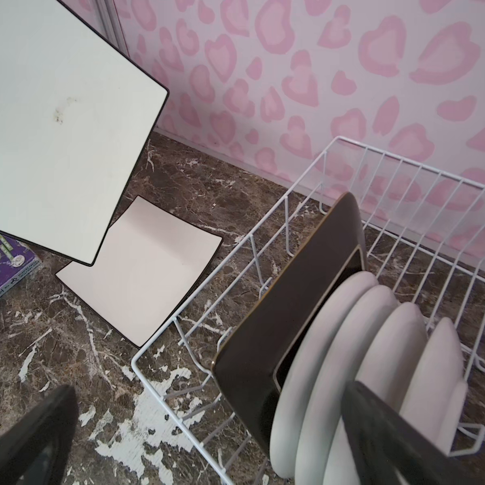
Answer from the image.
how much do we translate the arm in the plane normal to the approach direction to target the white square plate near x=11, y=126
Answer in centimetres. Left by 18.8cm; up by 6.4cm
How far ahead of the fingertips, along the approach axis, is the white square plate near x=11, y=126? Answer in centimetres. Around 22.4cm
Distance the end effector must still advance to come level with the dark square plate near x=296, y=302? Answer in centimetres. Around 10.3cm
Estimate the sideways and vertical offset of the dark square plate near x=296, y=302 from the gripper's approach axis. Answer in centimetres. Right by 7.0cm; down by 4.2cm
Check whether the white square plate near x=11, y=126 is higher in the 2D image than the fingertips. Yes
